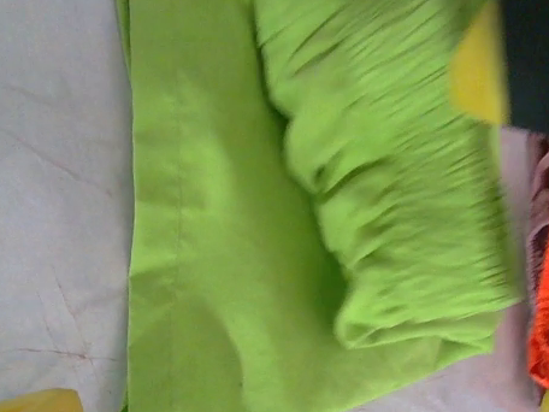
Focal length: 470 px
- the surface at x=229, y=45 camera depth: 9.3 inches
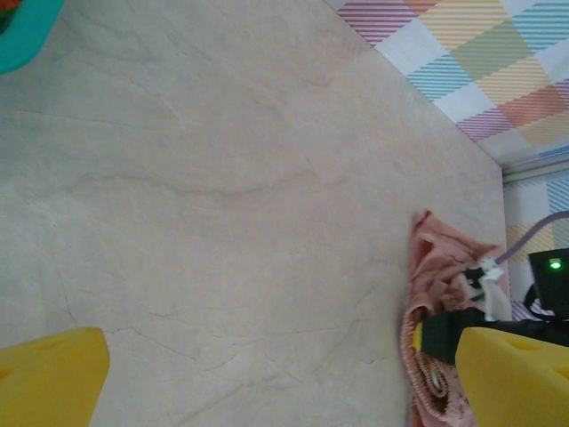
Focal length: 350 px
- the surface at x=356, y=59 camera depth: 20.4 inches
